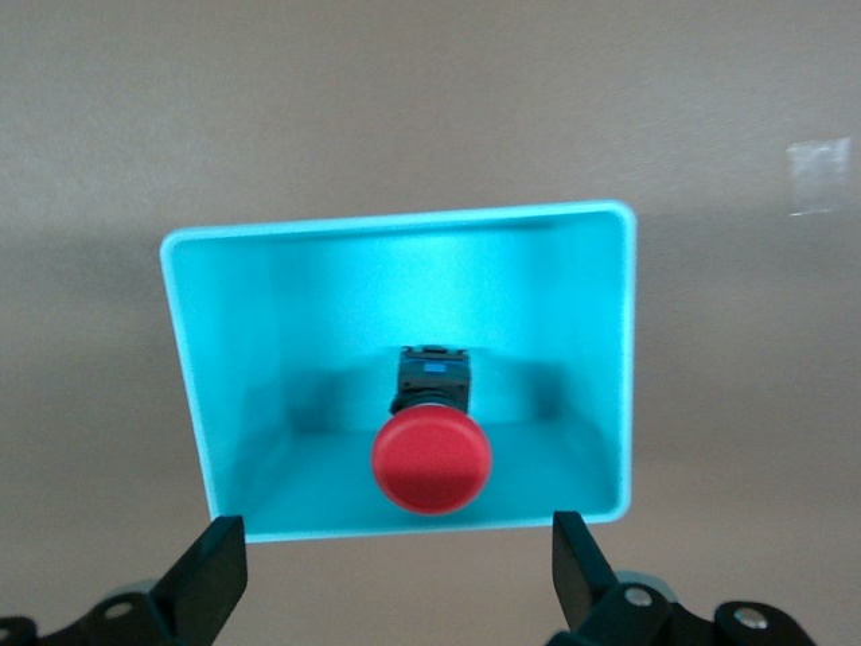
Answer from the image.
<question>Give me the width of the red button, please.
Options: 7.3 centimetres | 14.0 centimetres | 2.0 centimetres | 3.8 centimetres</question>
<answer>3.8 centimetres</answer>
